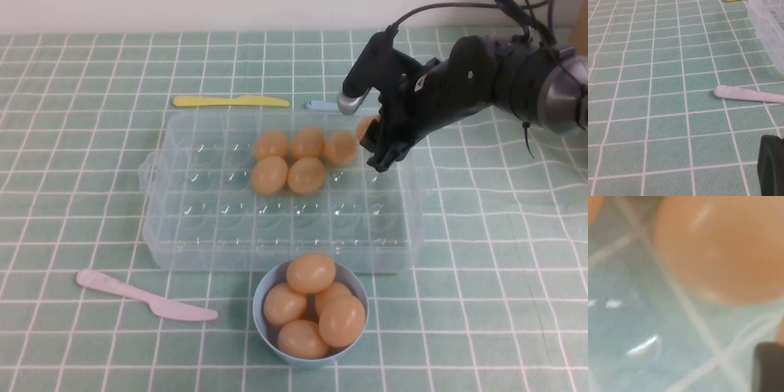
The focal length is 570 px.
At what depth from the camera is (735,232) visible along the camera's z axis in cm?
15.5

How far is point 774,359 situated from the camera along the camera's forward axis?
11.0 cm

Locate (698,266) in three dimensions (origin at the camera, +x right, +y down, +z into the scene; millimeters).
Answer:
(4, -8, 159)

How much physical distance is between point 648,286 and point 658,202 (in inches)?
1.13

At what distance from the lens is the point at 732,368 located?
18.8 centimetres

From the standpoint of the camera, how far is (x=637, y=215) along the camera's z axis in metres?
0.185

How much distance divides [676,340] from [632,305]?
0.72 inches

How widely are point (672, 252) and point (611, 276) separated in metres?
0.027

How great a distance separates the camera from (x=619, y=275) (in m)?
0.179

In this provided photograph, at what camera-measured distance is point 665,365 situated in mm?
180

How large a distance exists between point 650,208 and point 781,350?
0.088 meters

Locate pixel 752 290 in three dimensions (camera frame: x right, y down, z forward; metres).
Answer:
(0.019, -0.001, 0.162)

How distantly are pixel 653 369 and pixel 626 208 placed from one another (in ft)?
0.173

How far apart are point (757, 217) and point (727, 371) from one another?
57 mm

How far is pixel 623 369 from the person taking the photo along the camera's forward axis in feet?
0.576

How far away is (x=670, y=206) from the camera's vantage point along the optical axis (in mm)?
160

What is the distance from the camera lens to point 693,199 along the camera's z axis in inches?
6.13

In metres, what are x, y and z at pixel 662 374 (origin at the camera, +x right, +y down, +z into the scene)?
(-0.008, 0.025, 0.179)
